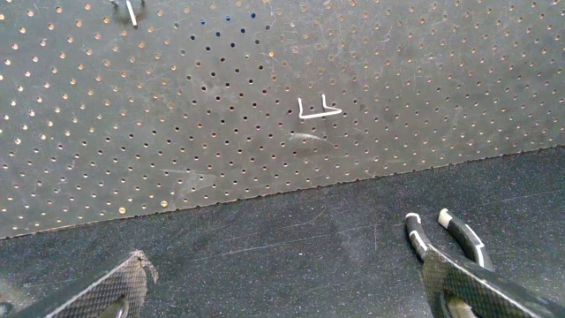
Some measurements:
Prompt: Are my fingertips within 4.8 in of the pegboard @ (152,124)?
Response: No

